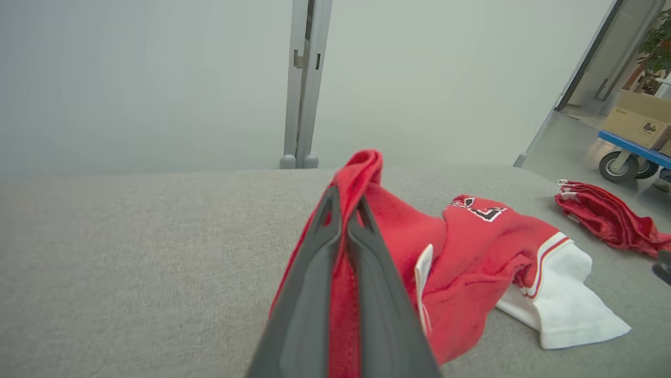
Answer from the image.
- Is pixel (186, 142) in excess of 390 millimeters from the lens?
- yes
- Judging by depth only, is pixel (482, 356) nearer to the viewer than pixel (582, 203)?
- yes
- Between pixel (515, 132) and pixel (542, 233), how far is it? (in millimeters)
- approximately 823 millimeters
- From where the camera sits, does pixel (542, 233) lie nearer than pixel (515, 132)?
- yes
- I'm wondering how far pixel (186, 142) is from pixel (482, 356). (in millimeters)
- approximately 627 millimeters
- Where along the depth axis is pixel (60, 325), counting from the camera? (in millimeters)
- approximately 167 millimeters
- Estimate how far from the lens pixel (133, 267) is. (in millimeters)
- approximately 214 millimeters
